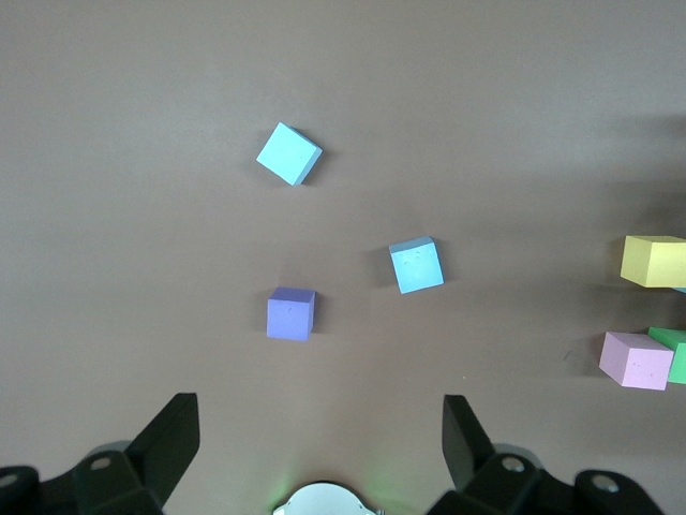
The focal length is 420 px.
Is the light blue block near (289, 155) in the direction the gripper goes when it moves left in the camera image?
yes

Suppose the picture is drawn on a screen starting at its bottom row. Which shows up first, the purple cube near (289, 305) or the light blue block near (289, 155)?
the purple cube

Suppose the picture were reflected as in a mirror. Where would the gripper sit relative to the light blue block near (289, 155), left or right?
left

